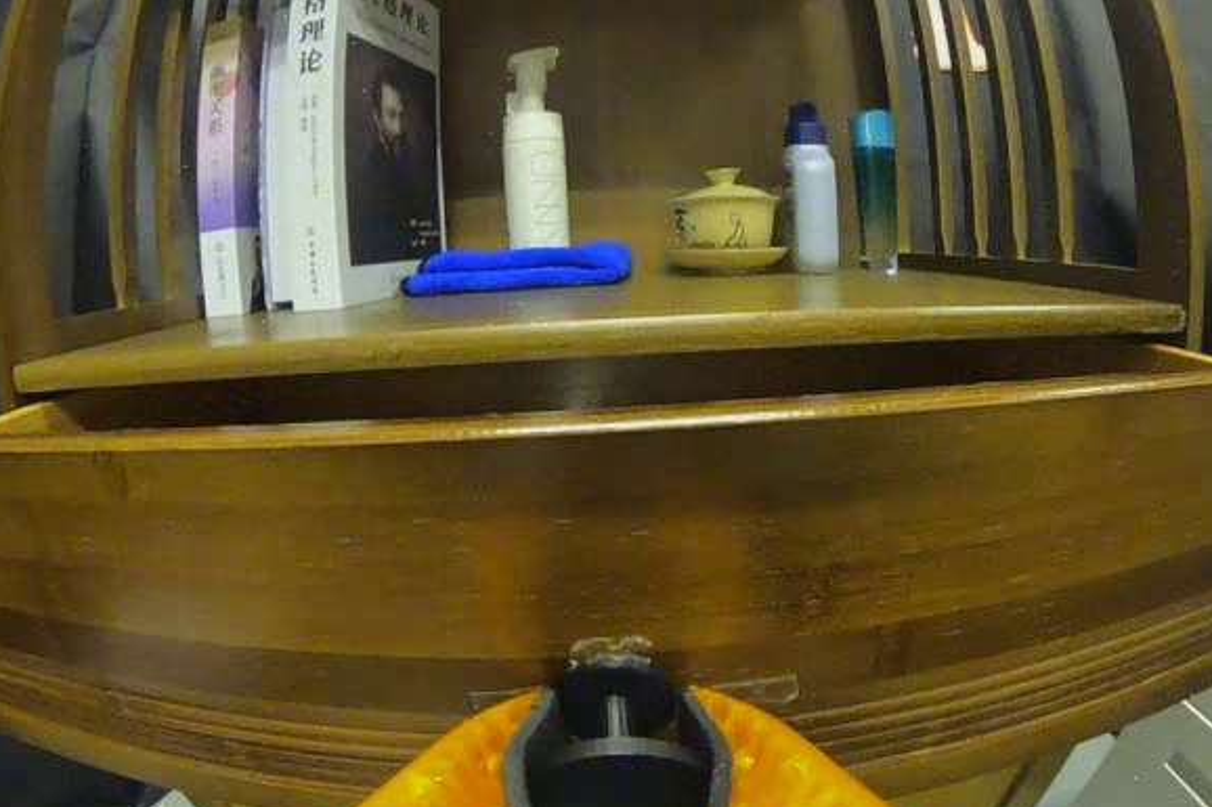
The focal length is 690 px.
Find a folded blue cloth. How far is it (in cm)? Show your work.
Location: (516, 267)
Endpoints: (413, 275), (632, 261)
Size in pixels = √((632 - 413)² + (275 - 261)²) = 219 px
Physical size ≈ 14.0 cm
Depth = focal length × physical size / size in pixels = 690 × 14.0 / 219 = 44.1 cm
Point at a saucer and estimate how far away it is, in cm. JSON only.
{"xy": [728, 263], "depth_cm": 44.5}
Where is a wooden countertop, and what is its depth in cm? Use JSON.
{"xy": [598, 321], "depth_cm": 23.2}
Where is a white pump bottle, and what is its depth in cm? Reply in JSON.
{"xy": [535, 154], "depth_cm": 43.5}
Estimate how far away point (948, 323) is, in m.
0.226
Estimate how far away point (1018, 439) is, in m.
0.135
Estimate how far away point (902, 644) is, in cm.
14.9
